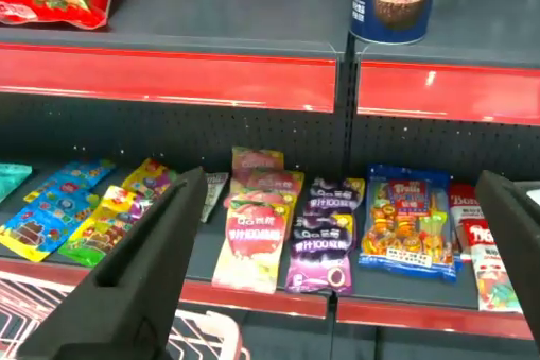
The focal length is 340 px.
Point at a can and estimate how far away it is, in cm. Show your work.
Location: (389, 21)
Edges: (351, 21), (428, 21)
Apparent size = 428 - 351 = 77 px
True size: about 6.1 cm
Distance = focal length * true size / apparent size = 340 * 6.1 / 77 = 26.9 cm
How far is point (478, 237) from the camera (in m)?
0.599
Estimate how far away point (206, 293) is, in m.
0.585
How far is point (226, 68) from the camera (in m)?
0.269
